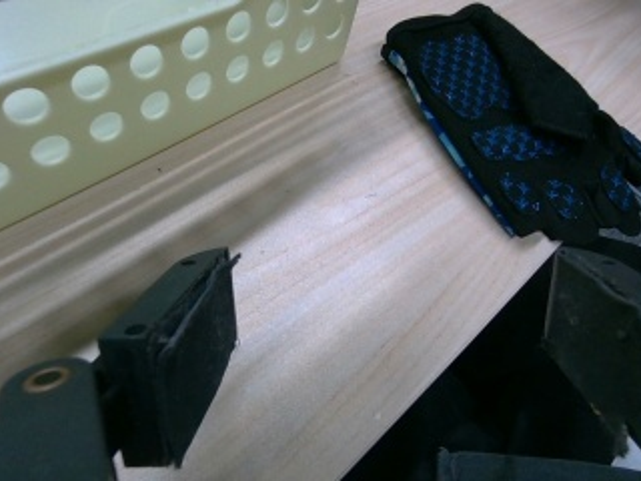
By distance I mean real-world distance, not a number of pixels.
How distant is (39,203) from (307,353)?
0.284ft

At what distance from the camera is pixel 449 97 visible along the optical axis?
173 millimetres

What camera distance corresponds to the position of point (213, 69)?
0.136 metres

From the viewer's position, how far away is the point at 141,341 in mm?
63

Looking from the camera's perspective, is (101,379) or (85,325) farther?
(85,325)

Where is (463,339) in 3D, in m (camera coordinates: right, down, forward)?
(0.045, 0.031, 0.132)

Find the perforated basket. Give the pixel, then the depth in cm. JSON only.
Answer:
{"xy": [83, 111], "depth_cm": 11.5}

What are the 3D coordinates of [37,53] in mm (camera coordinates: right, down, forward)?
(-101, -67, 164)

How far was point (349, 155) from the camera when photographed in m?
0.163

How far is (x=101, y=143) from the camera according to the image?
0.419 feet

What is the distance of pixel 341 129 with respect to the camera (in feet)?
0.553

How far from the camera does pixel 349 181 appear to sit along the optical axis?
0.156 metres

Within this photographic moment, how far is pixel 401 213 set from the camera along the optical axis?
0.152 meters

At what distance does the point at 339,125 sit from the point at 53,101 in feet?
0.311

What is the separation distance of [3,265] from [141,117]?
5.4 cm

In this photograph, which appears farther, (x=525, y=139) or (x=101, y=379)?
(x=525, y=139)

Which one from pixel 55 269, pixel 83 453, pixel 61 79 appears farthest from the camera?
pixel 55 269

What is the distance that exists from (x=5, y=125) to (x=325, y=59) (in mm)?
114
